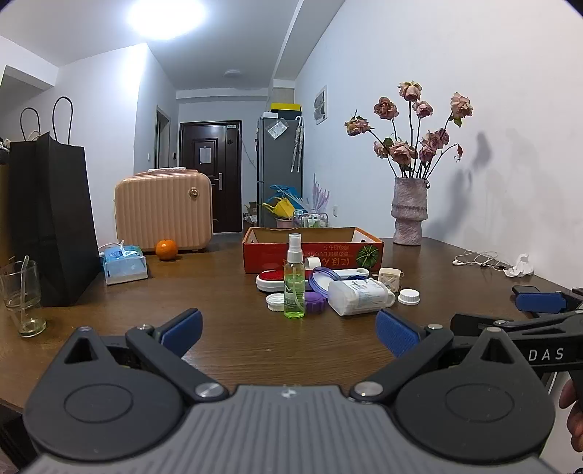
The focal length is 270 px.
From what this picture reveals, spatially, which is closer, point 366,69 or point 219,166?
point 366,69

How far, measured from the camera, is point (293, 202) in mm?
2977

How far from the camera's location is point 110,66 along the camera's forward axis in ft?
7.124

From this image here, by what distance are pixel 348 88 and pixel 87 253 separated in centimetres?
200.6

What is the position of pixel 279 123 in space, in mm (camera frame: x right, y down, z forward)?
(-141, -1496, 3204)

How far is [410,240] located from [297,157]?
2.680m

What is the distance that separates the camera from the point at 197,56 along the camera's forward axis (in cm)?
288.7

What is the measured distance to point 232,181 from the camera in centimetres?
490.7

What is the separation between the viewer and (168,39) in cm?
229.6

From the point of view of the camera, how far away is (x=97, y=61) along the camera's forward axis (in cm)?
210.0

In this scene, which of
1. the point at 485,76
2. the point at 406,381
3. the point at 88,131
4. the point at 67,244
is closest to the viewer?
the point at 406,381

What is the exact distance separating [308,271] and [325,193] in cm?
209.3

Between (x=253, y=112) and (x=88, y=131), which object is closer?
(x=88, y=131)

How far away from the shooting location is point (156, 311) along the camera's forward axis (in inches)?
16.15

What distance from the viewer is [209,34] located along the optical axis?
2360mm

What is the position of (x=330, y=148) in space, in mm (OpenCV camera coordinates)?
(361, -858, 2358)

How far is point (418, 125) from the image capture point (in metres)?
1.077

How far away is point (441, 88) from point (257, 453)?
1256 mm

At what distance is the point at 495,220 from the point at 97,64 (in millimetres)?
3899

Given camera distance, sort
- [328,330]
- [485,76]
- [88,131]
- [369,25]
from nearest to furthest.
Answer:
1. [328,330]
2. [485,76]
3. [369,25]
4. [88,131]

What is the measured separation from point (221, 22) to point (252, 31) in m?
0.403

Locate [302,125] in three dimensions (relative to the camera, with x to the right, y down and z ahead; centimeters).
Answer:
(15.2, -146.6, 320.8)
